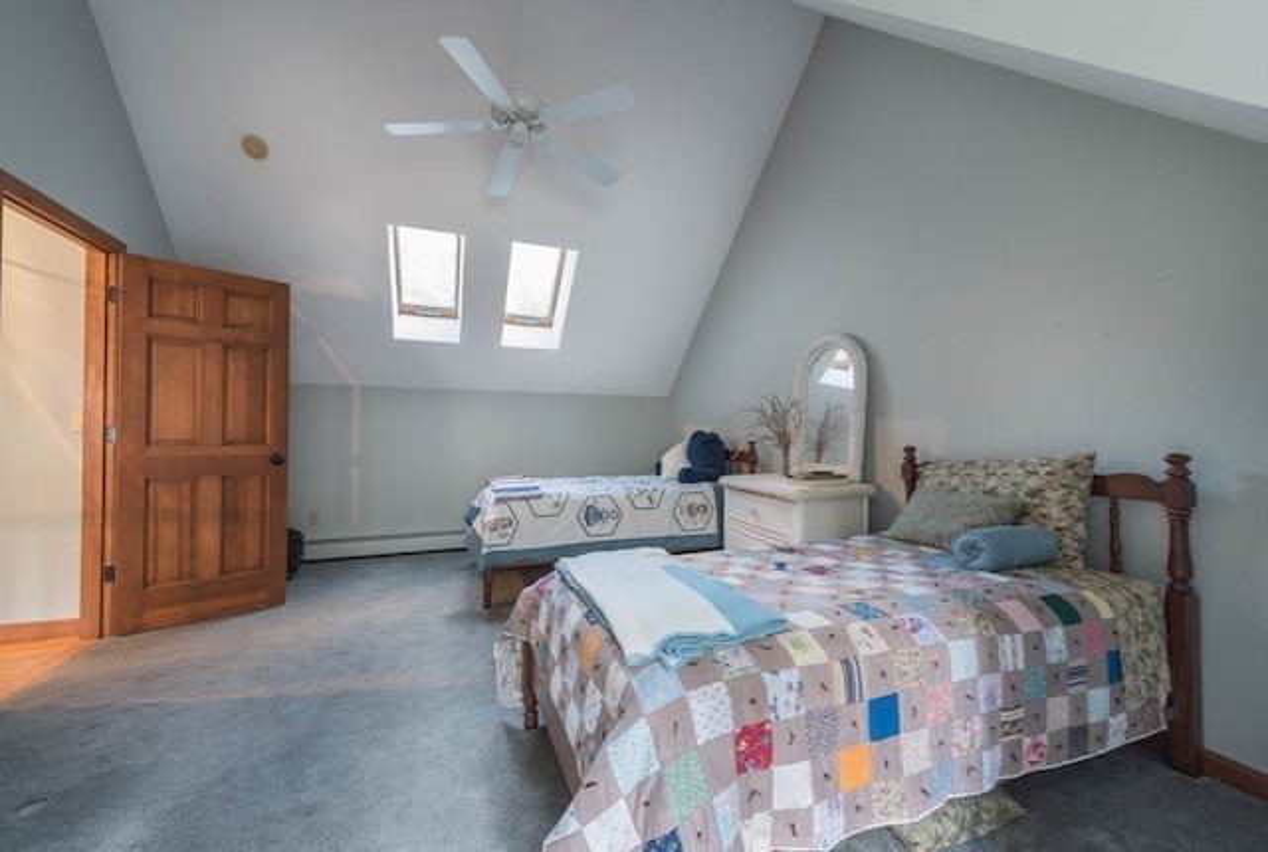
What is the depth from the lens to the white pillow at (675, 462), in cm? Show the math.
Edge pixels: (658, 474), (687, 448)
Physical span across the line of sight ≈ 32.4 cm
Span in pixels = √((687 - 658)² + (474 - 448)²) = 39 px
Focal length ≈ 510 px
Distance from the camera = focal length · physical span / span in pixels = 510 · 32.4 / 39 = 423.7 cm
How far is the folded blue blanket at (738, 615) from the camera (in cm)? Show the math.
Edge pixels: (664, 566), (786, 627)
Physical span across the line of sight ≈ 33.3 cm
Span in pixels = √((786 - 664)² + (627 - 566)²) = 136 px
Distance from the camera = focal length · physical span / span in pixels = 510 · 33.3 / 136 = 124.9 cm
